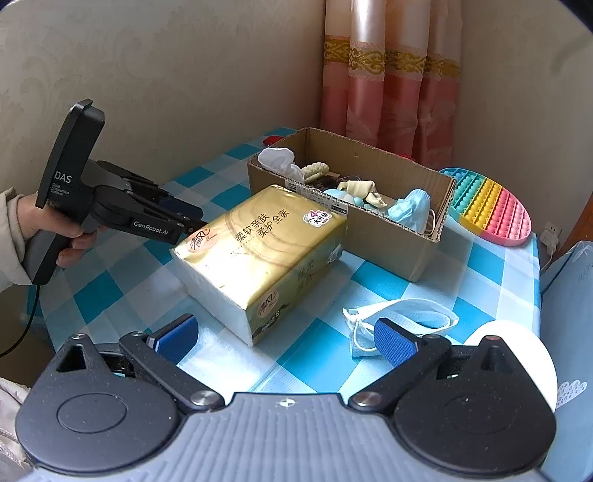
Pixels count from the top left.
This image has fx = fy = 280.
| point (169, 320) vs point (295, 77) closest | point (169, 320) |
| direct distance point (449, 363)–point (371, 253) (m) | 0.21 |
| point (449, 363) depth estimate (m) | 0.08 |
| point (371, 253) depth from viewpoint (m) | 0.28 |
